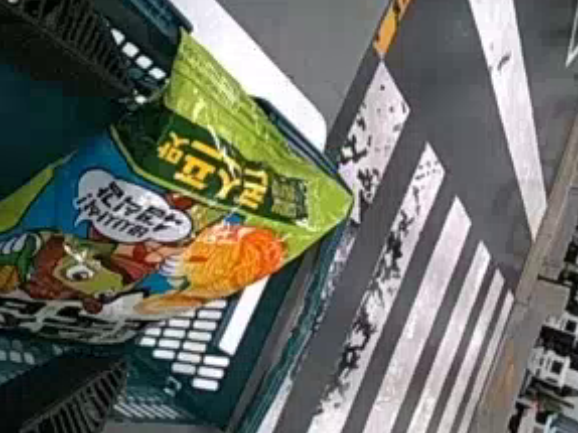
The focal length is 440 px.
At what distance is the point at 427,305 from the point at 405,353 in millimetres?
385

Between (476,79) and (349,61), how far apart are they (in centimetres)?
149.1

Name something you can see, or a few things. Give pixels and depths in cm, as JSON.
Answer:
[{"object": "crate", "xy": [270, 385], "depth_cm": 28.8}]

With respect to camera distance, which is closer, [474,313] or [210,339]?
[210,339]

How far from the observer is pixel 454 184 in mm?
2993

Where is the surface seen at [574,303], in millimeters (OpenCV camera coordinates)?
(5005, 1520, 7481)

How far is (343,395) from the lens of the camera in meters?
2.456

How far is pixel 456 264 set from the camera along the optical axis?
3.434m

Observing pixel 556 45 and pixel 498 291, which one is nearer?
pixel 556 45

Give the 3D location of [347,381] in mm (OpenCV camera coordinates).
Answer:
(332, 941, 2460)

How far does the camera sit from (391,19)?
1927 millimetres

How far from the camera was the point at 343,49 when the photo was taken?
5.589 ft

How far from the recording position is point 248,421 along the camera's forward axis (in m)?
0.287

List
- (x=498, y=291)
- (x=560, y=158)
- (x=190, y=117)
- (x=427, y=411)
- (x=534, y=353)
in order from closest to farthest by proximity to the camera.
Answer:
(x=190, y=117) < (x=427, y=411) < (x=498, y=291) < (x=560, y=158) < (x=534, y=353)

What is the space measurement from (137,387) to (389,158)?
6.701 feet

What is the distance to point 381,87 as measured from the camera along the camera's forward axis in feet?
6.581

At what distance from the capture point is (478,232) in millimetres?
3653

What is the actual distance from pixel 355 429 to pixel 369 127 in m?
1.880
